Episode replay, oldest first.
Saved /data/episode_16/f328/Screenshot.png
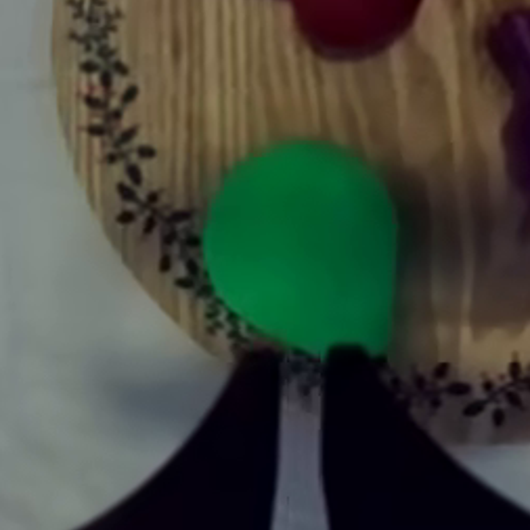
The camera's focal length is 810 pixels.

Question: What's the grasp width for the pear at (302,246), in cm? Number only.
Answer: 6.6

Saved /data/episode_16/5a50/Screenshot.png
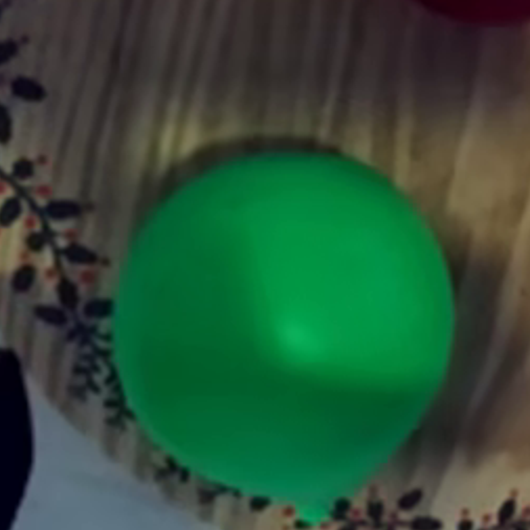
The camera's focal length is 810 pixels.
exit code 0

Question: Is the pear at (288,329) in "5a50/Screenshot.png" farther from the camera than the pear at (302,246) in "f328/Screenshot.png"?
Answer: no

